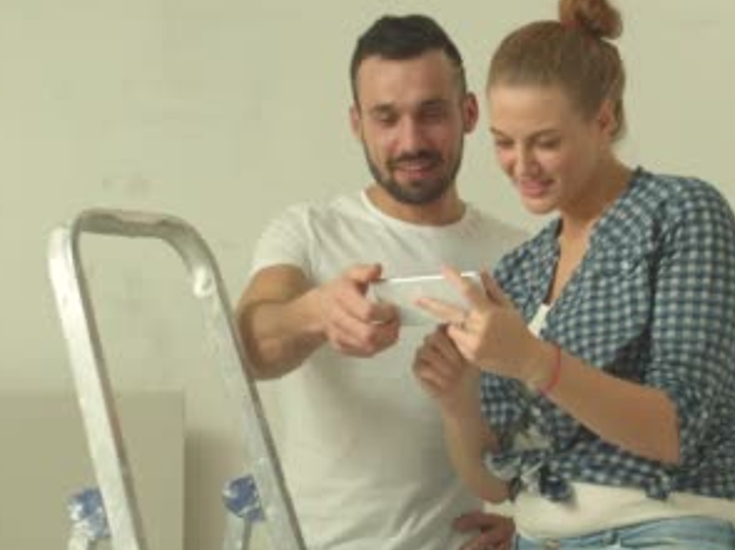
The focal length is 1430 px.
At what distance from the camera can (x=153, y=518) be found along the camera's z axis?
2482mm

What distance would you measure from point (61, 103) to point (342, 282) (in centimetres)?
134

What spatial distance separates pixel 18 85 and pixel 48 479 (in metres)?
0.74

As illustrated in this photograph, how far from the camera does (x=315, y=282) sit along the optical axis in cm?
192

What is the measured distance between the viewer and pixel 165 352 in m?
2.61

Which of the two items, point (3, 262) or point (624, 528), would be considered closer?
point (624, 528)

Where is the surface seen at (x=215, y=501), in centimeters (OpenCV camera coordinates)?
(-27, 40, 255)

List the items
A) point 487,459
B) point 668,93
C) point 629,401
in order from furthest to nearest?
point 668,93, point 487,459, point 629,401

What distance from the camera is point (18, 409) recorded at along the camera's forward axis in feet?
8.31

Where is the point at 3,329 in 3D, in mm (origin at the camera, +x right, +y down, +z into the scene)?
(-667, 101, 2658)

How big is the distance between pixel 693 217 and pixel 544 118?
0.18 meters

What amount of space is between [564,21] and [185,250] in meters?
0.49

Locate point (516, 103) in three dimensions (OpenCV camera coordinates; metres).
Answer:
(0.15, -0.17, 1.43)

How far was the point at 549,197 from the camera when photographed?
1.46 metres

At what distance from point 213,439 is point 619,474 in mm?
1350

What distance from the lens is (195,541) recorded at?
254 centimetres

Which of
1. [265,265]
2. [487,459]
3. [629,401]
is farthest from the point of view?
[265,265]

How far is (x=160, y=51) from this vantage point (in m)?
2.66

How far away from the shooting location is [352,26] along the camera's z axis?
261cm

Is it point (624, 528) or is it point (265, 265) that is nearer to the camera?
point (624, 528)

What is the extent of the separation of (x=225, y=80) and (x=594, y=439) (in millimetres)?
1439

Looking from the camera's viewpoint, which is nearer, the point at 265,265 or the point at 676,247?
the point at 676,247

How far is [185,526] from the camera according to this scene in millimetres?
2542
